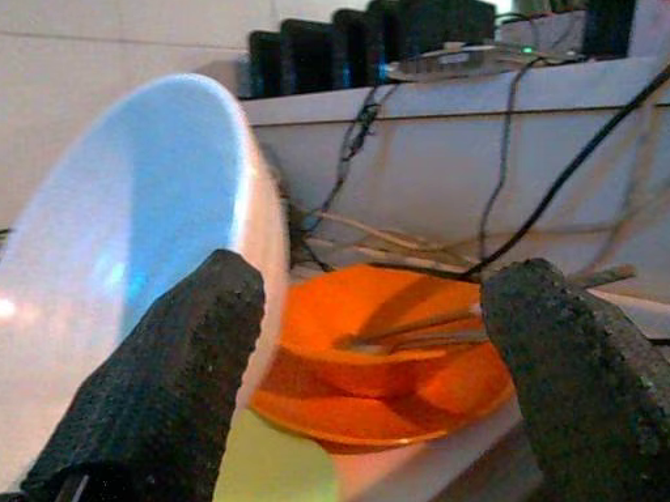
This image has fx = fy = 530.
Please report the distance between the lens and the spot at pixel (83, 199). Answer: Depth: 0.249 metres.
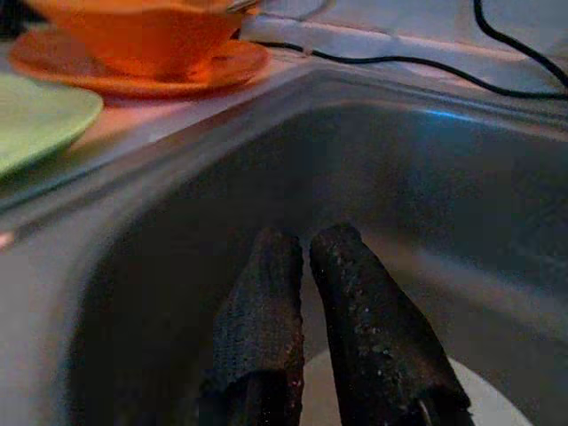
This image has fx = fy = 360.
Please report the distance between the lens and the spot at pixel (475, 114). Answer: Depth: 0.304 metres.
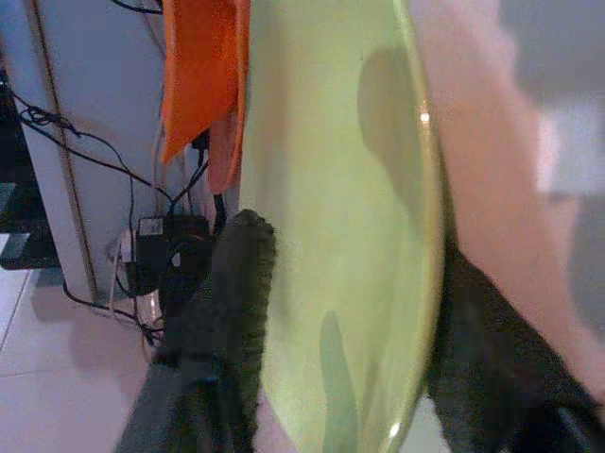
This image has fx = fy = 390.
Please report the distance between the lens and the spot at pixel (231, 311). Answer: Depth: 0.068 metres.
